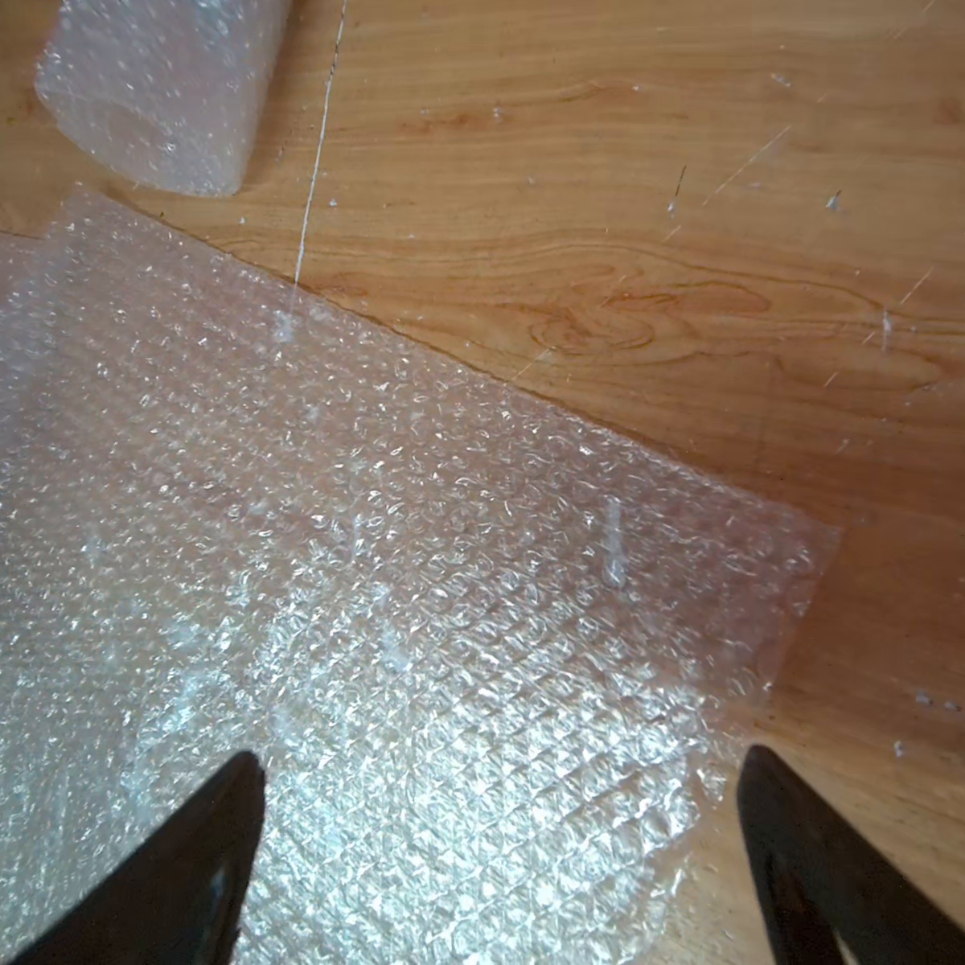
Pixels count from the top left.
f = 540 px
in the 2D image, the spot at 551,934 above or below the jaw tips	below
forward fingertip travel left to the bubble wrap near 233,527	139 millimeters
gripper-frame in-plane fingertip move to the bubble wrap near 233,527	left: 121 millimeters; down: 40 millimeters
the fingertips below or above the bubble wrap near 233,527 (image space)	below
